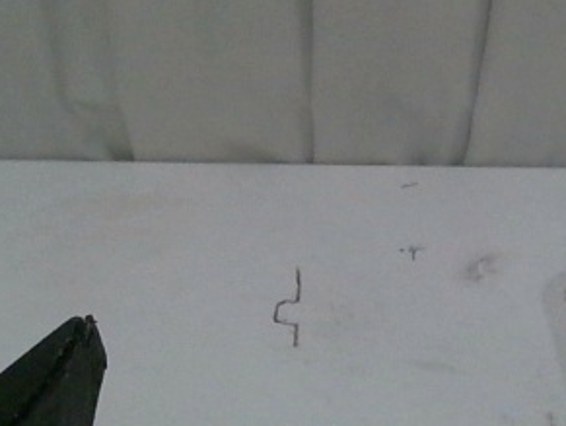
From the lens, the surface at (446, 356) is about 45.0 cm away.
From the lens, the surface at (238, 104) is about 58.2 cm away.
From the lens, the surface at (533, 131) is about 57.5 cm away.
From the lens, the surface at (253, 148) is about 61.4 cm away.
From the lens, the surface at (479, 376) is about 43.8 cm away.
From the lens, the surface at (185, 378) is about 44.7 cm away.
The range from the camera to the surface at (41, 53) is 56.6 cm.
